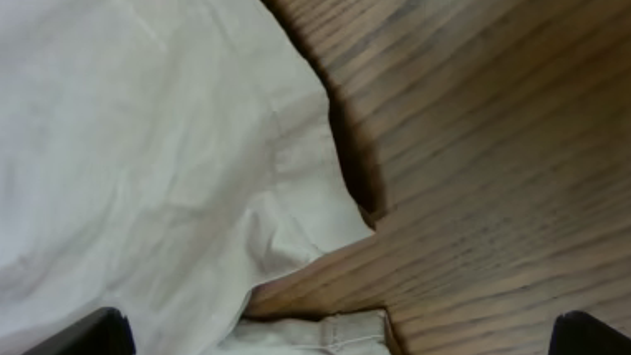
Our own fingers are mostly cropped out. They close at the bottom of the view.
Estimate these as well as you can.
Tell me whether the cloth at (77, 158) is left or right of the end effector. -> left
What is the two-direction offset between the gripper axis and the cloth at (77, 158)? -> 13.9 cm left; 5.3 cm down
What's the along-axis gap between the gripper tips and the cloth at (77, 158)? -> around 18.0 cm
